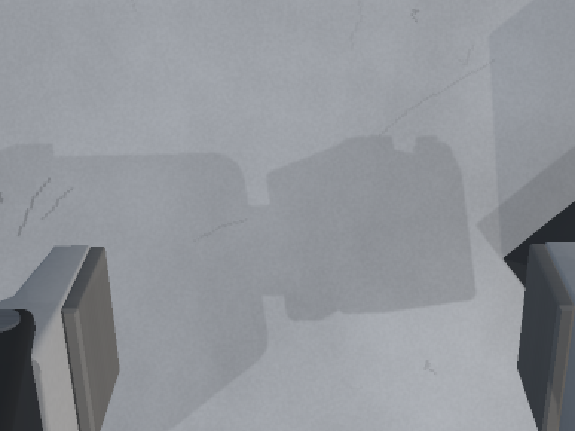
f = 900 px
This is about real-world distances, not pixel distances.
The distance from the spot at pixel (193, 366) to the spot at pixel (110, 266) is 1.2 in.
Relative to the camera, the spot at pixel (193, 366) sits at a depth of 8.1 in.
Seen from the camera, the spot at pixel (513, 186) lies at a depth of 8.2 in.
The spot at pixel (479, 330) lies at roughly 8.2 in from the camera.
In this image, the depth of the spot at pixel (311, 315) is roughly 8.2 in.
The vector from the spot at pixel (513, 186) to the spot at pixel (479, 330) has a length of 1.4 in.
